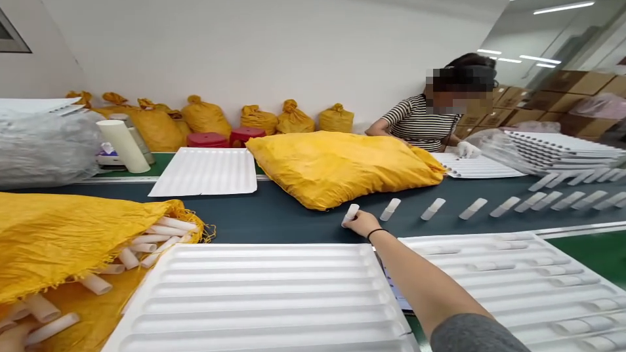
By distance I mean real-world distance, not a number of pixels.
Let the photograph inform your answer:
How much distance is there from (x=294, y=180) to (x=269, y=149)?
0.588 ft

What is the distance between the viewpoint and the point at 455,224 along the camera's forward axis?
0.672 m

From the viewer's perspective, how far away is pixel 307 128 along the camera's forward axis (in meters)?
2.284

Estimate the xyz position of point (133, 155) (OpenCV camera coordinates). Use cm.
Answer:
(-59.6, -9.1, 66.5)

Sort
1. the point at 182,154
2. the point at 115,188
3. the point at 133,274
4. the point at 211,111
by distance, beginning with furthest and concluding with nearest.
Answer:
1. the point at 211,111
2. the point at 182,154
3. the point at 115,188
4. the point at 133,274

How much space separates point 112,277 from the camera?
34.0 centimetres

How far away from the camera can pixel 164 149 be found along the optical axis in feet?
5.463

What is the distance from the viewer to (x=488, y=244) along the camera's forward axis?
539 mm

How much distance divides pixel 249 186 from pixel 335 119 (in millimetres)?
1792

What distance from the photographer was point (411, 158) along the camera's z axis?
0.757 meters

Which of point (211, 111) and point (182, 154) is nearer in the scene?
point (182, 154)

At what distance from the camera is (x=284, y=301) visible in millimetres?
323

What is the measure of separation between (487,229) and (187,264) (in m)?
0.860

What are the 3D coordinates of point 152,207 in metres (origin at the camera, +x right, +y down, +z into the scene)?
(-0.351, 0.089, 0.421)

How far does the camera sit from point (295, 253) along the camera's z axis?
41.6 cm

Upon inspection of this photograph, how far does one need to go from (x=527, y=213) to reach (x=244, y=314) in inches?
40.97

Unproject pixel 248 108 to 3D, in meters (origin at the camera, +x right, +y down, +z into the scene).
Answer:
(-0.680, -0.923, 2.242)

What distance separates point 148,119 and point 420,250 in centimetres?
203.6

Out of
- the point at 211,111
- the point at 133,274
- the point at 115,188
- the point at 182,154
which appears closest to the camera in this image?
the point at 133,274

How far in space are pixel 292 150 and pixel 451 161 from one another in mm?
923

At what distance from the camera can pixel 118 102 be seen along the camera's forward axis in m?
1.837

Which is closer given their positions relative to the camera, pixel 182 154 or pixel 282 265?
pixel 282 265
